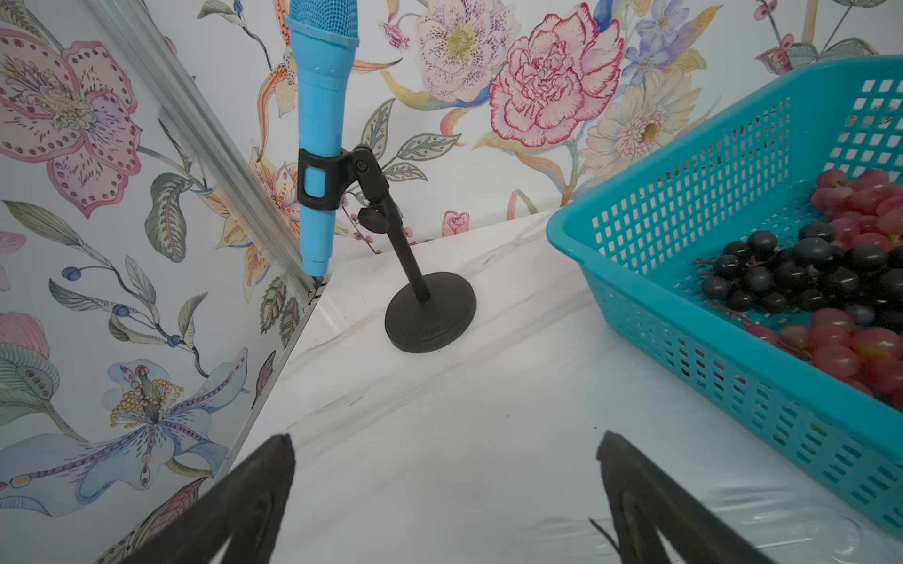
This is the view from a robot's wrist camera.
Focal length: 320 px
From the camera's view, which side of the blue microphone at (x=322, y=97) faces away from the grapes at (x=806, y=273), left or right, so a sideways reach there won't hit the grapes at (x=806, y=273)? left
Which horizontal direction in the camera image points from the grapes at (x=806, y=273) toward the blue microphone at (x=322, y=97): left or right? left
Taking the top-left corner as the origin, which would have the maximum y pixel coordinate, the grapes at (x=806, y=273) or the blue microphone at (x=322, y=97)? the grapes
